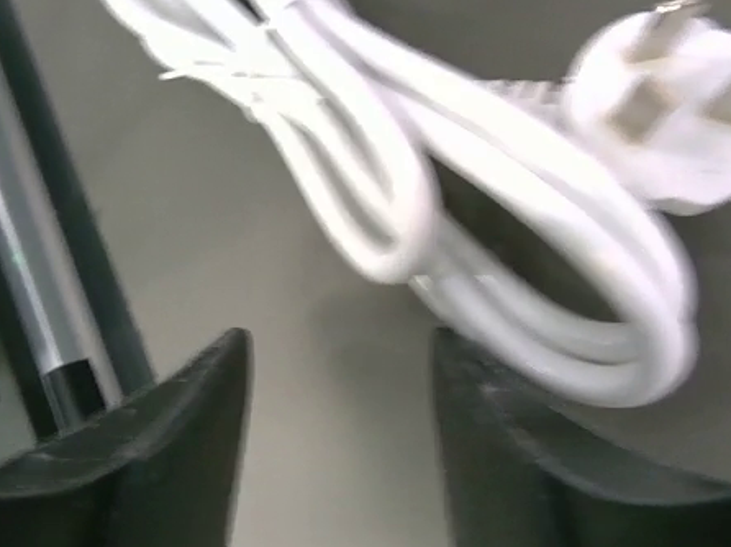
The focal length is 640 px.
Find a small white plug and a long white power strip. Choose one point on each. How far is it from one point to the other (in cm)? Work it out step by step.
Small white plug: pixel (677, 100), depth ~ 10.5 cm
Long white power strip: pixel (353, 105), depth ~ 12.5 cm
Difference across the image ~ 5.3 cm
Depth difference = 12.5 - 10.5 = 2.0 cm
Straight-line distance = sqrt(difference across the image**2 + depth difference**2) = sqrt(5.3**2 + 2.0**2) = 5.7 cm
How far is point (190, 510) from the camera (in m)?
0.090
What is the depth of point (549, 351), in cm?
12.0
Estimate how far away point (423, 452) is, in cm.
15.9
